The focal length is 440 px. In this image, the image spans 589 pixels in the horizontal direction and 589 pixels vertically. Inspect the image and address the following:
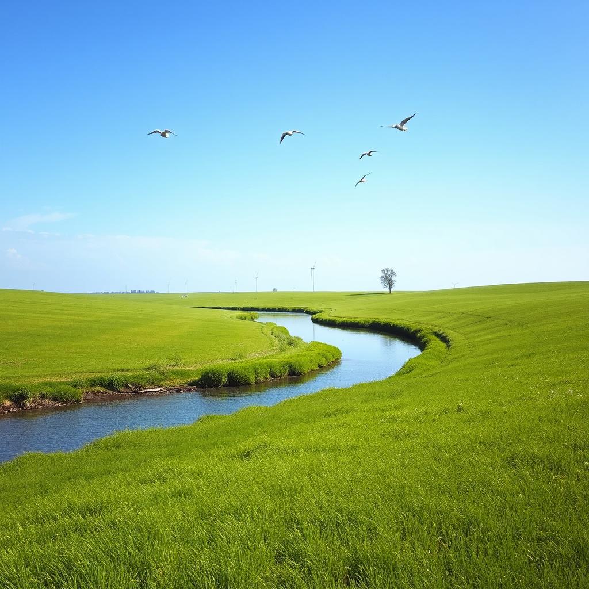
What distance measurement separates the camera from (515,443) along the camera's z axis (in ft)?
24.3

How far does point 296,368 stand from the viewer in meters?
40.8

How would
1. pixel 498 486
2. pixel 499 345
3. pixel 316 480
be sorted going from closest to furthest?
1. pixel 498 486
2. pixel 316 480
3. pixel 499 345

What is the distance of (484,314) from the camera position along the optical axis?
63.6 meters

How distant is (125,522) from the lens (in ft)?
19.3

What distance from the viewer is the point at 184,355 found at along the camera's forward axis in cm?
4459

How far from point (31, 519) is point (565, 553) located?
811cm

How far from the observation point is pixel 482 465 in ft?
21.3

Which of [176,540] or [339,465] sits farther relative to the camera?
[339,465]

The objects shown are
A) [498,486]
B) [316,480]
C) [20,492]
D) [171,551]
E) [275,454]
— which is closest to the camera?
[171,551]

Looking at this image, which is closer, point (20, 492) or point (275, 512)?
point (275, 512)

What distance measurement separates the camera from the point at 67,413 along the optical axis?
26.9m

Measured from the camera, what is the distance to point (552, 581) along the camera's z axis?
12.1 ft

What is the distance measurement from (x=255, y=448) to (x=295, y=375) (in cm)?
2977

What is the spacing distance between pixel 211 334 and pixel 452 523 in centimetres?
5741

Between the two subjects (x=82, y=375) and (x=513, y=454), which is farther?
(x=82, y=375)

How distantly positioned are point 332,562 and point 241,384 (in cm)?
3310

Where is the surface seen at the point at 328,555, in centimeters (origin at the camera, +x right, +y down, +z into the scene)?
(34, 262, 439)

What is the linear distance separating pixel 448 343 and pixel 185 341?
99.6 feet

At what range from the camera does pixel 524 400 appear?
37.3ft

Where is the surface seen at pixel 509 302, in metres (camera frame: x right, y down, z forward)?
(36.31, 1.41, 73.69)

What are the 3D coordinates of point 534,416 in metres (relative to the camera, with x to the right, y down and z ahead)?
(4.98, 2.53, 9.08)

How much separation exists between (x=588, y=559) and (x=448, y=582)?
1.30 metres
